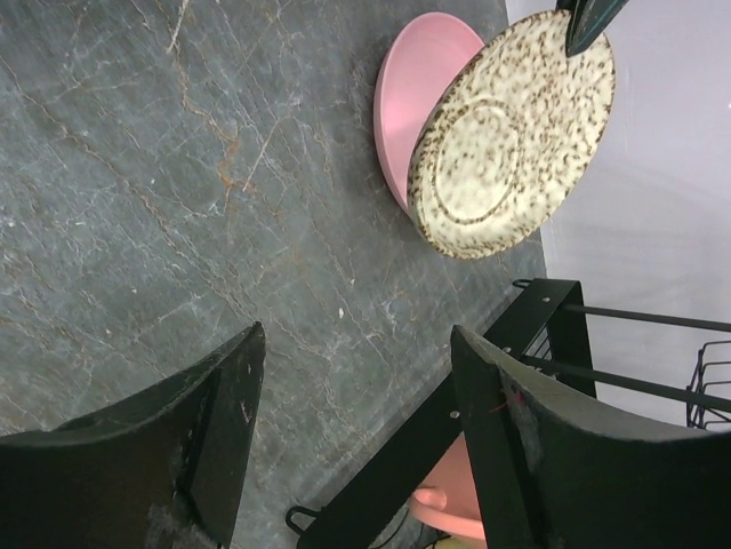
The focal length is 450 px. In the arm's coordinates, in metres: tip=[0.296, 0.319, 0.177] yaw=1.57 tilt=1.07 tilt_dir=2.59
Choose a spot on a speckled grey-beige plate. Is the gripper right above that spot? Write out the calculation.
Speckled grey-beige plate: pixel (508, 140)
Going straight down, the gripper lands at: (170, 307)
Offset right in the image: about 0.132 m
Offset up in the image: about 0.094 m
Image right, in the arm's axes = (cos(yaw), sin(yaw)) = (cos(1.57), sin(1.57)) = (0.001, 1.000)
Image up, in the arm's axes = (-sin(yaw), cos(yaw)) = (-1.000, 0.001)
Move = offset right * image right + offset up * image up = 0.132 * (0.001, 1.000) + 0.094 * (-1.000, 0.001) = (-0.094, 0.132) m
Goal = tip + move = (0.296, 0.319) + (-0.094, 0.132) = (0.202, 0.451) m
Distance to move = sqrt((-0.094)^2 + 0.132^2) = 0.162 m
Lined up (within 0.02 m)? 0.162 >= 0.02, so no
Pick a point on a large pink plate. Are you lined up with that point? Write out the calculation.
Large pink plate: pixel (435, 46)
Going straight down, the gripper lands at: (170, 307)
Offset right in the image: about 0.232 m
Offset up in the image: about 0.223 m
Image right, in the arm's axes = (cos(yaw), sin(yaw)) = (cos(1.57), sin(1.57)) = (0.001, 1.000)
Image up, in the arm's axes = (-sin(yaw), cos(yaw)) = (-1.000, 0.001)
Move = offset right * image right + offset up * image up = 0.232 * (0.001, 1.000) + 0.223 * (-1.000, 0.001) = (-0.223, 0.232) m
Goal = tip + move = (0.296, 0.319) + (-0.223, 0.232) = (0.073, 0.551) m
Distance to move = sqrt((-0.223)^2 + 0.232^2) = 0.322 m
Lined up (within 0.02 m)? 0.322 >= 0.02, so no
